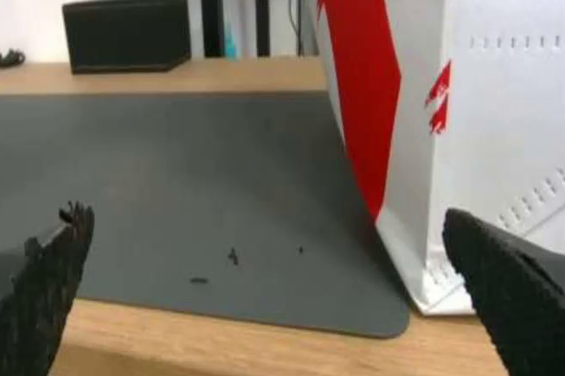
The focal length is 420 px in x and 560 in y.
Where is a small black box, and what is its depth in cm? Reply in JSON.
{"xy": [134, 34], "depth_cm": 75.1}
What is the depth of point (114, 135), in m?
0.494
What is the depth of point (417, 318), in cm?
23.5
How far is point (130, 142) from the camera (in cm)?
47.5
